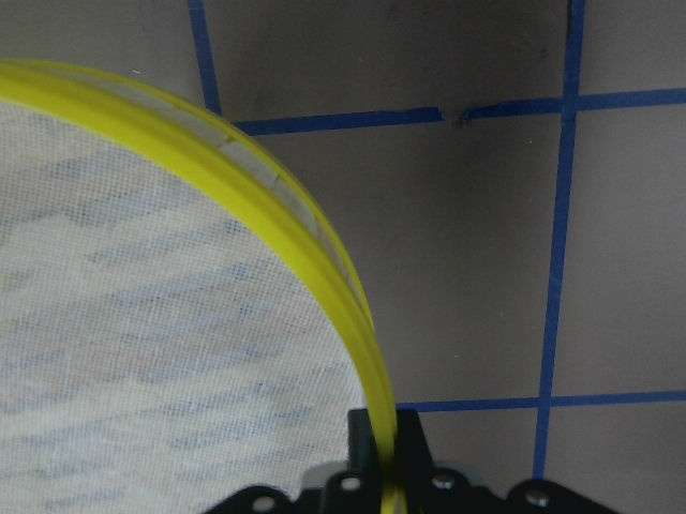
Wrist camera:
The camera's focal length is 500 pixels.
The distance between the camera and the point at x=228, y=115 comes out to 337 mm.
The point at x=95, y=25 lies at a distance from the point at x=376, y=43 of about 182 mm.
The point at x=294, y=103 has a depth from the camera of 332 mm.
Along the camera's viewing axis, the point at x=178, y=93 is 332 mm out.
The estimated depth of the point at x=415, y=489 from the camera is 115 mm.
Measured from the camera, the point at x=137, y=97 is 110 mm away.
